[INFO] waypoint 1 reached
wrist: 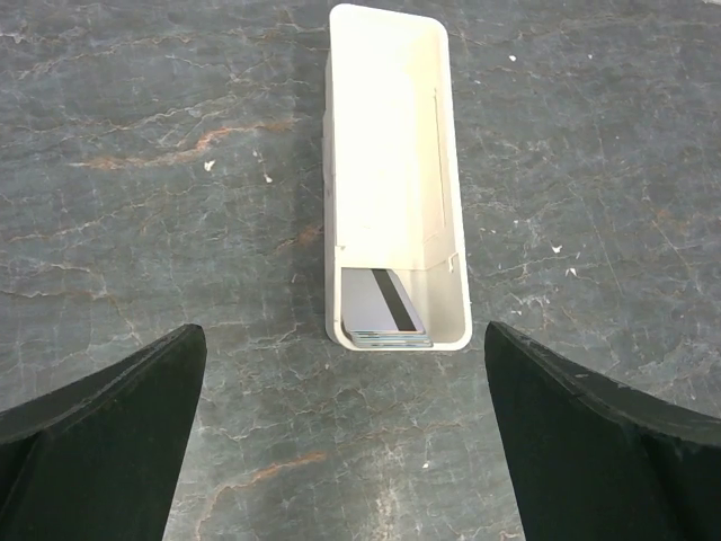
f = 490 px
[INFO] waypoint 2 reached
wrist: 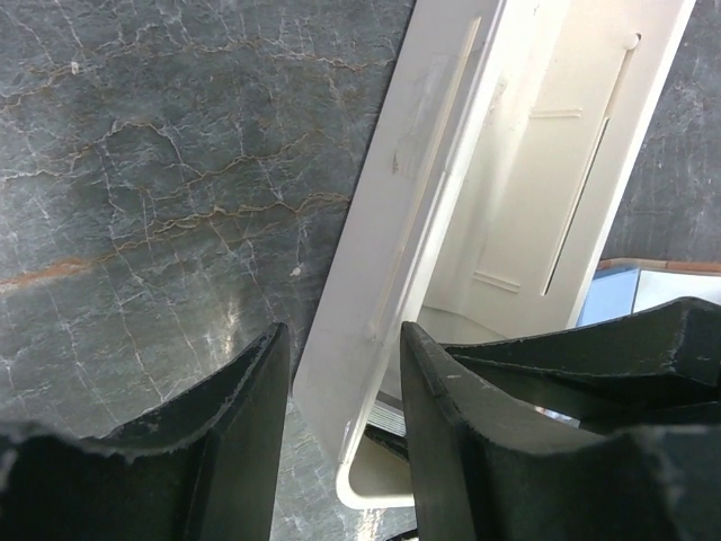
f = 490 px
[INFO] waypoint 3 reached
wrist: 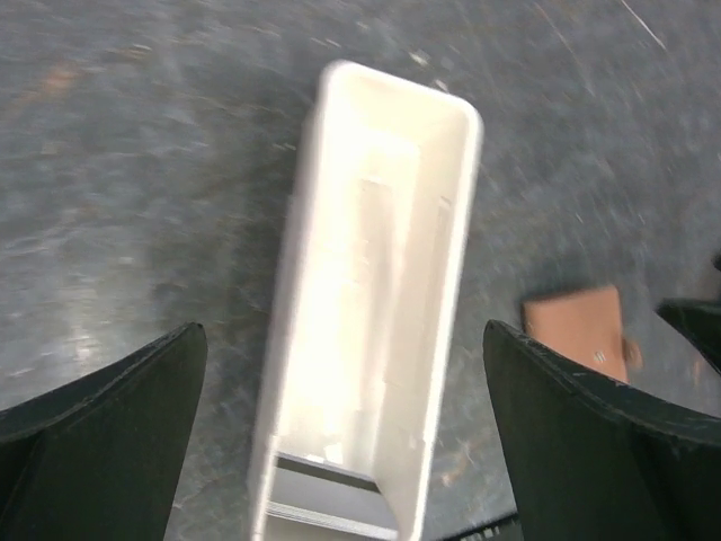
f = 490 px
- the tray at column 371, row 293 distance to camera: 335 millimetres
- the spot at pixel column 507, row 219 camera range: 378 millimetres
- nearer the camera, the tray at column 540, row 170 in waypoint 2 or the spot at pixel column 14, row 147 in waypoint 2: The spot at pixel column 14, row 147 in waypoint 2
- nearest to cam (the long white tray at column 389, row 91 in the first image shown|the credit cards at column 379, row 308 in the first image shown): The credit cards
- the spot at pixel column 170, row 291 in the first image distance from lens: 355 millimetres
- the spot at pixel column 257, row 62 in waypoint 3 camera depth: 305 millimetres
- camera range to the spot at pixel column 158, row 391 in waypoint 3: 108 millimetres
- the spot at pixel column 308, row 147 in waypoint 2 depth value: 197 millimetres
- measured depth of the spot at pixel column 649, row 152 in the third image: 437 millimetres
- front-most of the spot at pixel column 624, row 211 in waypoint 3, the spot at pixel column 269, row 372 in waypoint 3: The spot at pixel column 269, row 372 in waypoint 3
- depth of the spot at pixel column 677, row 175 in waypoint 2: 344 millimetres
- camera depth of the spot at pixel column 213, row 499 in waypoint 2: 62 millimetres
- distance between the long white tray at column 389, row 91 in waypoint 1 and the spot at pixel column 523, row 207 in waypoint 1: 163 millimetres
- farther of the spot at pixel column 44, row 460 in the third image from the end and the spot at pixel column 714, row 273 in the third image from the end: The spot at pixel column 714, row 273 in the third image from the end
